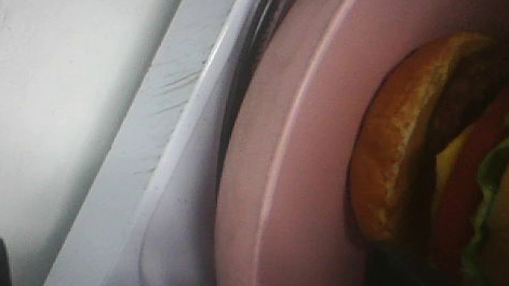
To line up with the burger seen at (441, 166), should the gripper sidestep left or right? right
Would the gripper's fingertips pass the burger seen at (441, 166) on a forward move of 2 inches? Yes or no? No
